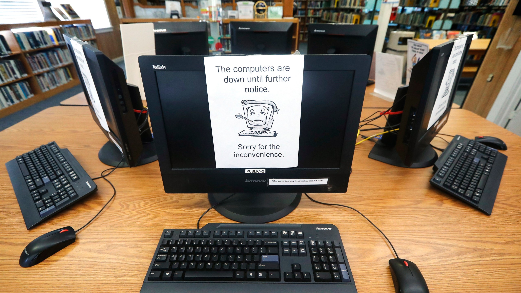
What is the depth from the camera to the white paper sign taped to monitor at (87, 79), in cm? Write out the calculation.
Edge pixels: (76, 37), (108, 131)
Real size across the line of sight ≈ 33.8 cm
Size in pixels = sqrt((108 - 76)^2 + (131 - 37)^2) = 99 px
Focal length ≈ 240 px
Depth = focal length * real size / size in pixels = 240 * 33.8 / 99 = 81.9 cm
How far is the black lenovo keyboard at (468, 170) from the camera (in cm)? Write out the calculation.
Edge pixels: (434, 163), (496, 195)
Real size across the line of sight ≈ 24.2 cm
Size in pixels = sqrt((496 - 434)^2 + (195 - 163)^2) = 70 px
Depth = focal length * real size / size in pixels = 240 * 24.2 / 70 = 83.0 cm
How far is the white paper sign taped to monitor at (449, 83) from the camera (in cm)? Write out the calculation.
Edge pixels: (462, 38), (434, 123)
Real size across the line of sight ≈ 31.7 cm
Size in pixels = sqrt((462 - 434)^2 + (123 - 38)^2) = 89 px
Depth = focal length * real size / size in pixels = 240 * 31.7 / 89 = 85.5 cm
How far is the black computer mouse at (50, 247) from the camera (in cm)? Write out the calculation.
Edge pixels: (19, 263), (74, 229)
Real size across the line of sight ≈ 15.8 cm
Size in pixels = sqrt((74 - 19)^2 + (263 - 229)^2) = 65 px
Depth = focal length * real size / size in pixels = 240 * 15.8 / 65 = 58.3 cm
